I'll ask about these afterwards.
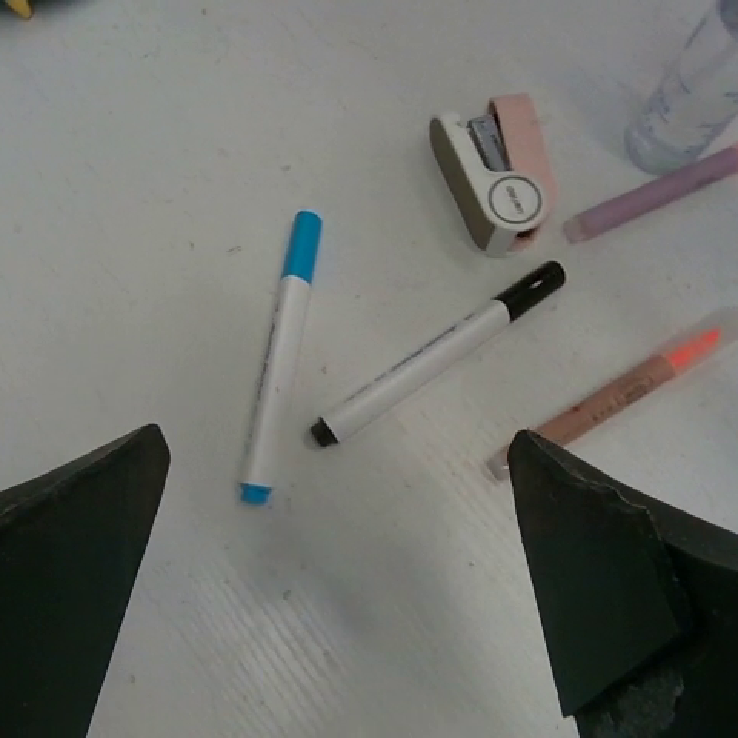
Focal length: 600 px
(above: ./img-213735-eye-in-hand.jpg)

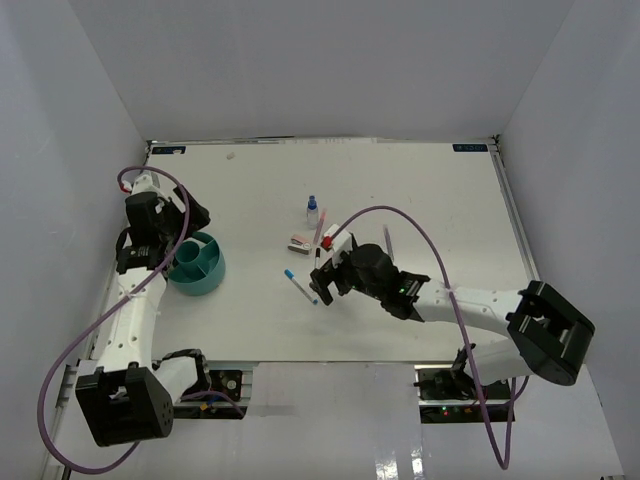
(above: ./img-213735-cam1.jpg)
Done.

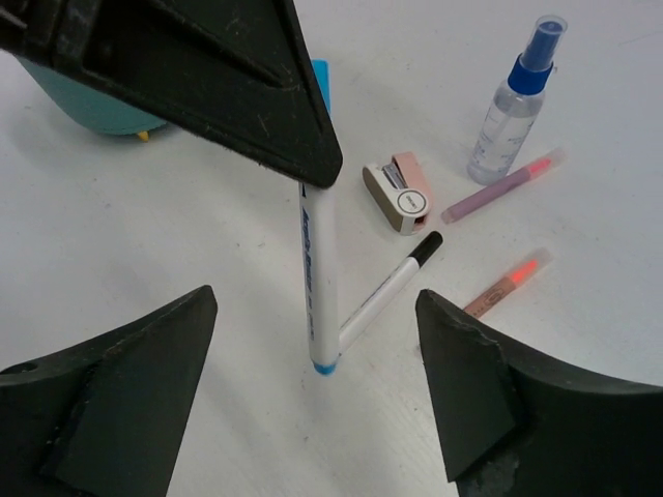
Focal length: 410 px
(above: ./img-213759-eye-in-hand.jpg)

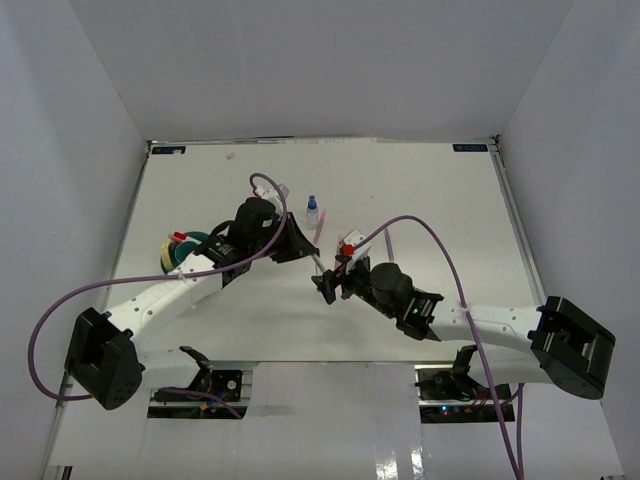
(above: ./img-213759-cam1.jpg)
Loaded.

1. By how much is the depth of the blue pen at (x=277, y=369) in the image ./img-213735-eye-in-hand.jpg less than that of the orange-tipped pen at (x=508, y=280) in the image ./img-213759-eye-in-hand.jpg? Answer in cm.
4.2
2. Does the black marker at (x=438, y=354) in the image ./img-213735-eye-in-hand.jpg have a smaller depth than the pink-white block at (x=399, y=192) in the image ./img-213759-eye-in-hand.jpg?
yes
